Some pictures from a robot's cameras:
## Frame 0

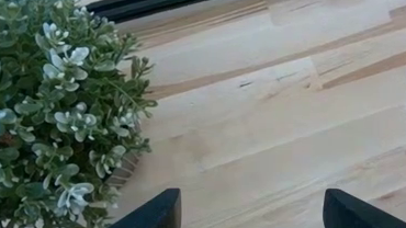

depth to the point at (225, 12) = 41.6 centimetres.
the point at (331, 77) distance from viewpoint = 40.9 centimetres.
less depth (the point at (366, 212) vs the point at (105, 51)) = The point at (366, 212).
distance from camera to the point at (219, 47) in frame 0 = 40.7 centimetres.
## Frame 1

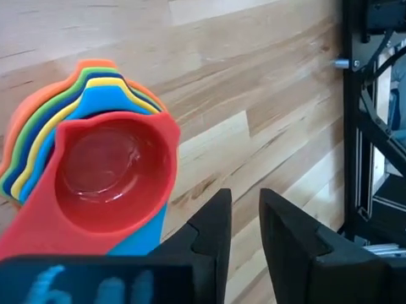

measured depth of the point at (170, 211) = 24.5 centimetres.
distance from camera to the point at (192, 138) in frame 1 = 24.2 centimetres.
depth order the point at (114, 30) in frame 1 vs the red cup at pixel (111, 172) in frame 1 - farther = The point at (114, 30) in frame 1.
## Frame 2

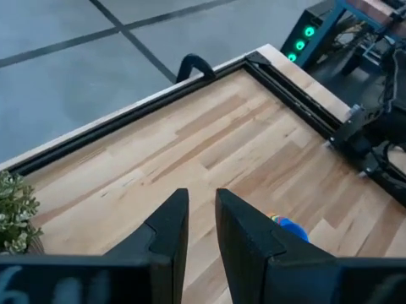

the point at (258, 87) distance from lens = 78.0 centimetres.
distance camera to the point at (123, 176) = 50.8 centimetres.
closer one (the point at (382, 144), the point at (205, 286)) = The point at (205, 286).
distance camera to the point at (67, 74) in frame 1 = 17.2 centimetres.
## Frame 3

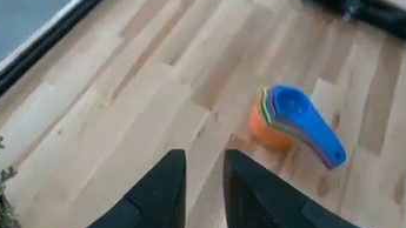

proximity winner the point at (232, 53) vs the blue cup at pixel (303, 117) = The blue cup at pixel (303, 117).
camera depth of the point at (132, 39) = 65.0 centimetres.
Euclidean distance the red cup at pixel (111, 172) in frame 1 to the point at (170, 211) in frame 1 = 10.6 centimetres.
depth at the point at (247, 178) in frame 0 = 37.7 centimetres.
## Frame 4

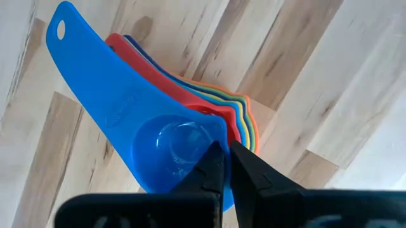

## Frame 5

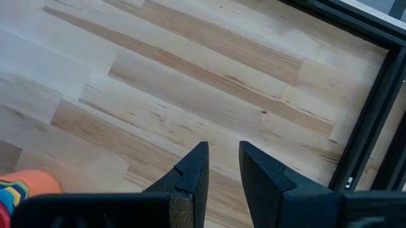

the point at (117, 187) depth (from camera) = 27.5 centimetres.
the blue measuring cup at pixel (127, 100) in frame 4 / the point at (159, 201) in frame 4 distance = 8.1 centimetres.
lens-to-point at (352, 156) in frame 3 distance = 61.1 centimetres.
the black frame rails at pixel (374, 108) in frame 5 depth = 26.6 centimetres.
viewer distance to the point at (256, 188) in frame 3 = 8.2 centimetres.
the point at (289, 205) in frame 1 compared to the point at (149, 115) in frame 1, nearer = The point at (289, 205) in frame 1.
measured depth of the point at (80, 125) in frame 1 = 12.0 centimetres.
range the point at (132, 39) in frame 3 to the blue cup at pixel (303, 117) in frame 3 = 31.3 centimetres.
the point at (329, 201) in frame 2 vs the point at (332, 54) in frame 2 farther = The point at (332, 54) in frame 2.
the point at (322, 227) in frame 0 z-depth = 37.0 centimetres.
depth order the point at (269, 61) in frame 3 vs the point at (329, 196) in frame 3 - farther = The point at (269, 61) in frame 3.
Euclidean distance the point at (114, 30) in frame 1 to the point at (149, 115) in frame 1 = 8.1 centimetres.
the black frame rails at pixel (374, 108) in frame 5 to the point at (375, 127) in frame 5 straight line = 2.5 centimetres.
